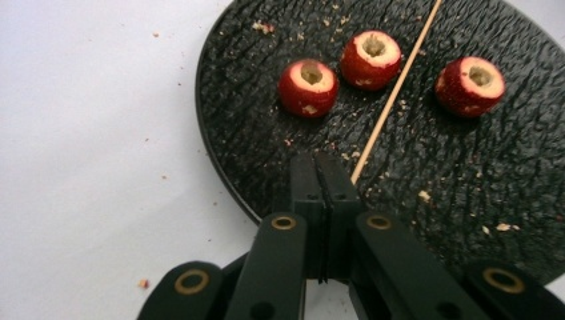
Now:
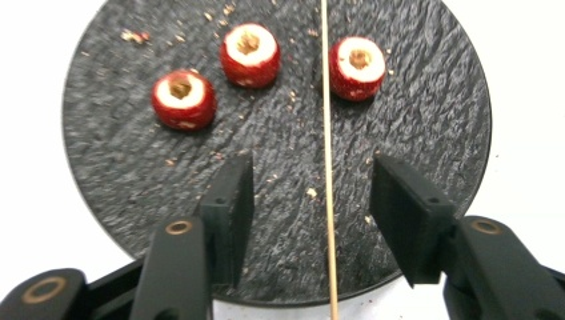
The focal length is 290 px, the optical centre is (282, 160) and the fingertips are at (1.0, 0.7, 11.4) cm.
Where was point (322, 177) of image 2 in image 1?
[433, 183]
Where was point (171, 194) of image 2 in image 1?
[288, 172]
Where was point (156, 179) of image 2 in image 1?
[275, 155]
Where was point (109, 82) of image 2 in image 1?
[238, 61]
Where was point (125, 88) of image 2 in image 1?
[251, 70]
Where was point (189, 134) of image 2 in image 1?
[305, 120]
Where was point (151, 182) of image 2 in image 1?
[270, 157]
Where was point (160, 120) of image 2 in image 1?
[281, 103]
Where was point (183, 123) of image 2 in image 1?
[307, 107]
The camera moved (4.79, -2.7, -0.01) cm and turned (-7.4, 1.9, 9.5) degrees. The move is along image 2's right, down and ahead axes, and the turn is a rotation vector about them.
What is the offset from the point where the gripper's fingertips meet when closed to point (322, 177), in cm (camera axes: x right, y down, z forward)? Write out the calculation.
Same point in image 1: (433, 183)
Lens distortion: small
Without the rotation = (433, 183) rotated by (7.4, -1.9, -9.5) degrees = (420, 121)
Parallax in x = 420 - 322 = 98 px
Pixels from centre = 420 - 282 = 138 px
Depth = (focal length · move right - pixels from centre · move ahead) / parallax = (290 · 4.79 - 138 · (-0.01)) / 98 = (1389.1 - (-1.38)) / 98 = 1390.48 / 98 = 14.2 cm
Right of the camera = (x - centre x) · depth / focal length = (322 - 282) · 14.2 / 290 = 2.0 cm
Down from the camera = (y - centre y) · depth / focal length = (177 - 160) · 14.2 / 290 = 0.8 cm
From the fingertips = (right, down, depth) - fingertips = (2.0, 0.8, 14.2) - (1.0, 0.7, 11.4) = (1.0, 0.1, 2.8) cm
Would the fingertips close on that exact spot? no
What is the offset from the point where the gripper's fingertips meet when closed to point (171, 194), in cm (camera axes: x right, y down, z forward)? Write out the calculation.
Same point in image 1: (288, 172)
Lens distortion: small
Without the rotation = (288, 172) rotated by (7.4, -1.9, -9.5) degrees = (277, 134)
Parallax in x = 277 - 171 = 106 px
Pixels from centre = 277 - 282 = -5 px
Depth = (focal length · move right - pixels from centre · move ahead) / parallax = (290 · 4.79 - (-5) · (-0.01)) / 106 = (1389.1 - 0.05) / 106 = 1389.05 / 106 = 13.1 cm
Right of the camera = (x - centre x) · depth / focal length = (171 - 282) · 13.1 / 290 = -5.0 cm
Down from the camera = (y - centre y) · depth / focal length = (194 - 160) · 13.1 / 290 = 1.5 cm
From the fingertips = (right, down, depth) - fingertips = (-5.0, 1.5, 13.1) - (1.0, 0.7, 11.4) = (-6.0, 0.8, 1.7) cm
Would the fingertips close on that exact spot? no
